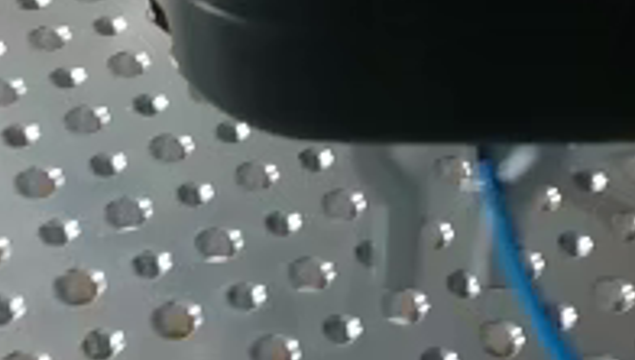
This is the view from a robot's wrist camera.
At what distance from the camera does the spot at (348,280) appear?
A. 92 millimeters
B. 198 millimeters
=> B
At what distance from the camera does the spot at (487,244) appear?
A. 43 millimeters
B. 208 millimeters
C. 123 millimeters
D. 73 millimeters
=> B
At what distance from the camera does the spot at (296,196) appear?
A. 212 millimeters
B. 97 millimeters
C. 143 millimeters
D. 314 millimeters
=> A
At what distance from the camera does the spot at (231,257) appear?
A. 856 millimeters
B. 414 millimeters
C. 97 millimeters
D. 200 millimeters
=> D
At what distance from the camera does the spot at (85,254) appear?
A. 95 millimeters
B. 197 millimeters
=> B
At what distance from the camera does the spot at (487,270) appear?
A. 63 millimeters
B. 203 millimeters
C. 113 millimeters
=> B
